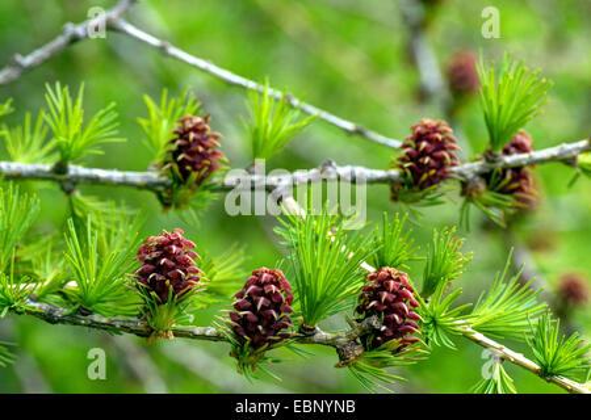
The overall length of the young reddish cone near 389,309 works out to 0.9in.
As the crow flies, the young reddish cone near 389,309 to the green foliage near 323,263 is 0.8in.
The breadth of the young reddish cone near 389,309 is about 0.6in.
Width-wise, the green foliage near 323,263 comes in at 1.2in.
